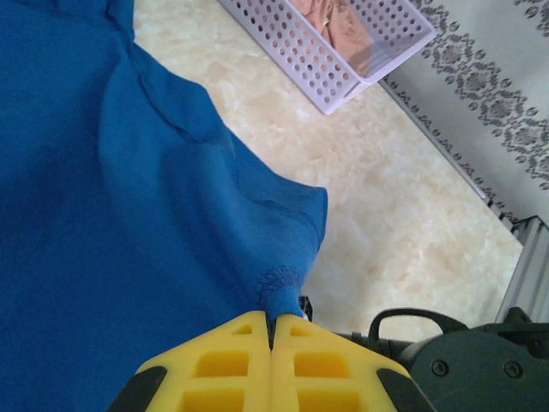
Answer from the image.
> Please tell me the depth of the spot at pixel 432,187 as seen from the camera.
503 millimeters or so.
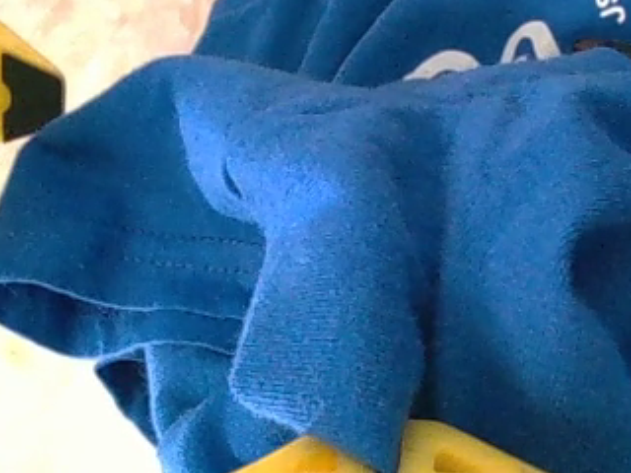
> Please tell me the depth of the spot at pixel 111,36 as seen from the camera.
456 millimeters or so.
